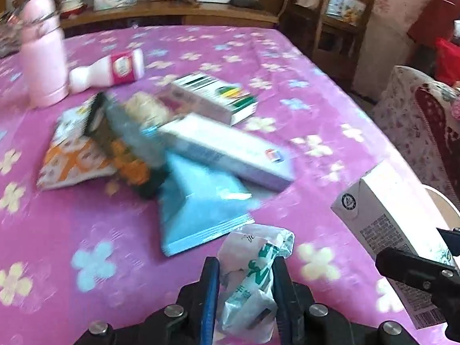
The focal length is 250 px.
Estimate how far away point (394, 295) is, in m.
0.184
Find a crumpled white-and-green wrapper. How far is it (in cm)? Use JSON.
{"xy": [254, 279], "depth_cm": 10.2}
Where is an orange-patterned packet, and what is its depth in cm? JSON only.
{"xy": [68, 153], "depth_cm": 18.7}
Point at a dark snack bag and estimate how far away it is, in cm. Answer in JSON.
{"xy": [121, 149], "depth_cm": 16.8}
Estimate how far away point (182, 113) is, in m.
0.286
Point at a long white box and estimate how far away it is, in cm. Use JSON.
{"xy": [225, 149], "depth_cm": 20.2}
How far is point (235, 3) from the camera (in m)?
1.206
